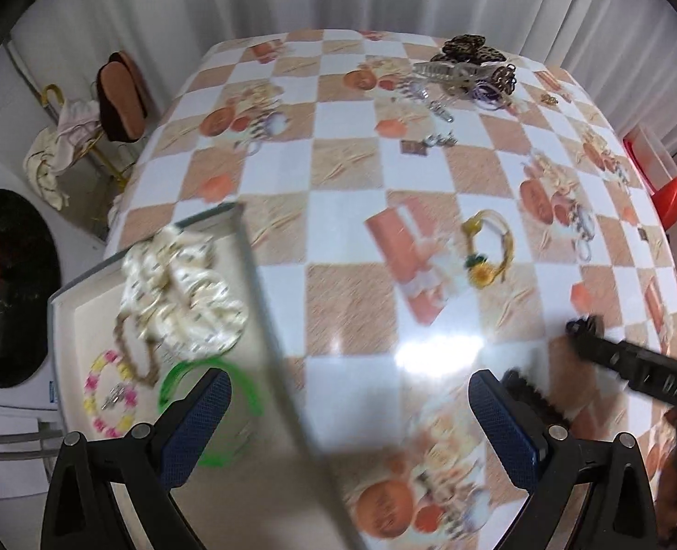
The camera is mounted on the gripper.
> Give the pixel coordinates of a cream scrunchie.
184,287
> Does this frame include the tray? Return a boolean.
true
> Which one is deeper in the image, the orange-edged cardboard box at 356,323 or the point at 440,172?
orange-edged cardboard box not visible
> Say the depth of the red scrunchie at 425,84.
no red scrunchie in this image
